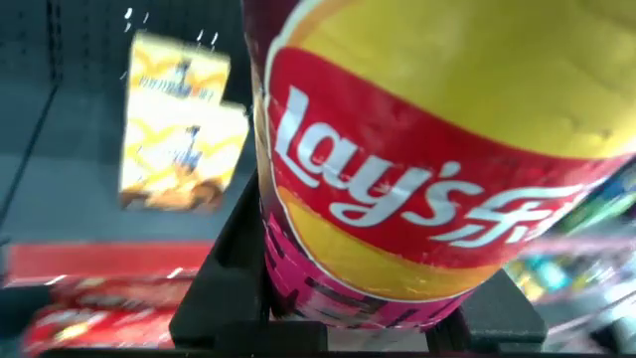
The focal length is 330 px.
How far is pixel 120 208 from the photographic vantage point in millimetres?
388

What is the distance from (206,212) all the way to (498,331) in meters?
0.40

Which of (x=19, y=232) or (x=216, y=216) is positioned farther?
(x=216, y=216)

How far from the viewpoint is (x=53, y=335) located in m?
0.53

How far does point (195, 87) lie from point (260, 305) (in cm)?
42.4

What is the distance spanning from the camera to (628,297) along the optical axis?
1.35m

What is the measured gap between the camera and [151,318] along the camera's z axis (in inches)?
23.59

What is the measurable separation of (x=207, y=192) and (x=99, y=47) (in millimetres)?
282

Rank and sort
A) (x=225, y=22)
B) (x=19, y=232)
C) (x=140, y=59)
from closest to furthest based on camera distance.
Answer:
(x=19, y=232)
(x=140, y=59)
(x=225, y=22)

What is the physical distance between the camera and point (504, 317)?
0.08 meters

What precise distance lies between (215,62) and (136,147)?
0.541ft

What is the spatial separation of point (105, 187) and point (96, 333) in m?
0.31

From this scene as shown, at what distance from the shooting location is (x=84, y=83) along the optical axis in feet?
1.65

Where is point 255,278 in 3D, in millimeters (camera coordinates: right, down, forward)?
(-14, 25, 80)

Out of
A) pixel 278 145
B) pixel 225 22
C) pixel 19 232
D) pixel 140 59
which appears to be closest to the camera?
pixel 278 145

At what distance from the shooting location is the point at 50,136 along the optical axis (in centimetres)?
42.4

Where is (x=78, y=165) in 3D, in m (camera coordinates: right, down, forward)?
(-0.292, -0.015, 0.409)

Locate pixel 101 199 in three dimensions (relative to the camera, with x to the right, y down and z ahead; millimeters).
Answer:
(-248, 26, 388)

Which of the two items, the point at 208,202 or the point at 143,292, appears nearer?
the point at 208,202

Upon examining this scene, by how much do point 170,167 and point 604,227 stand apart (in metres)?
1.26

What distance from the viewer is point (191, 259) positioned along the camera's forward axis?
399 millimetres

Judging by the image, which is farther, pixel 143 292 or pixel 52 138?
pixel 143 292

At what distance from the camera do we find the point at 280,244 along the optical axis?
0.07 meters
